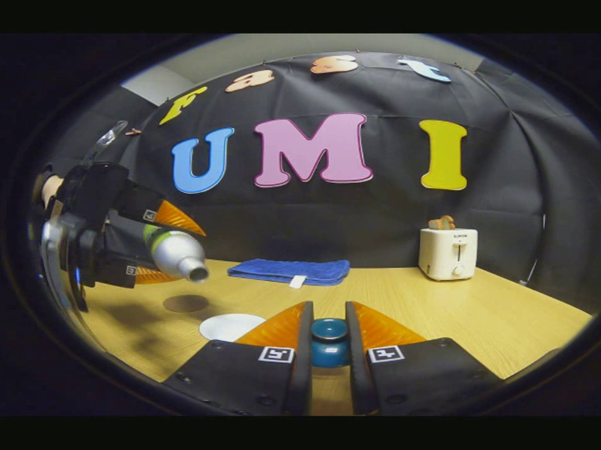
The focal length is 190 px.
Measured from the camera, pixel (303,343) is 78 mm away.
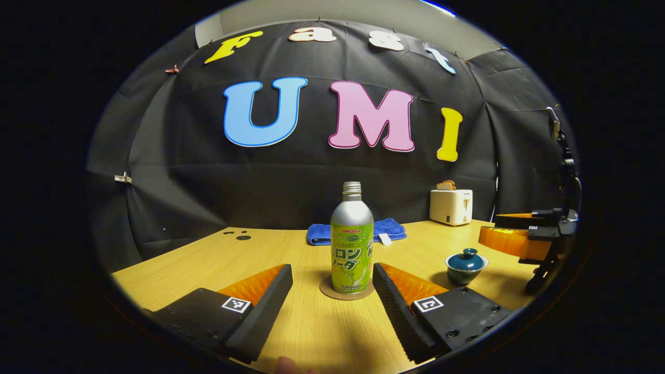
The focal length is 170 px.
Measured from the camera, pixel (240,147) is 484 mm away.
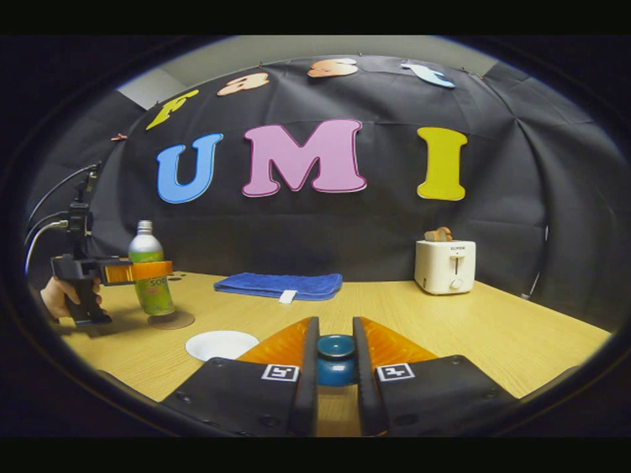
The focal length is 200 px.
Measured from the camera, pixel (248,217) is 594 mm away.
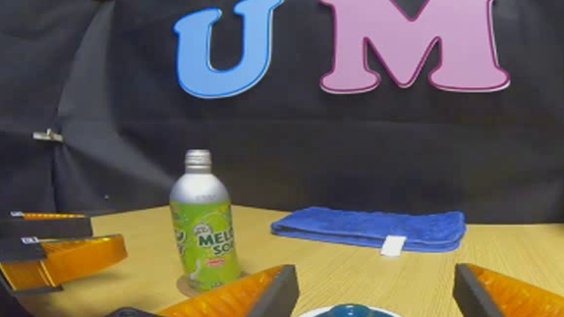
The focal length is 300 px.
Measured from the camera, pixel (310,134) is 619 mm away.
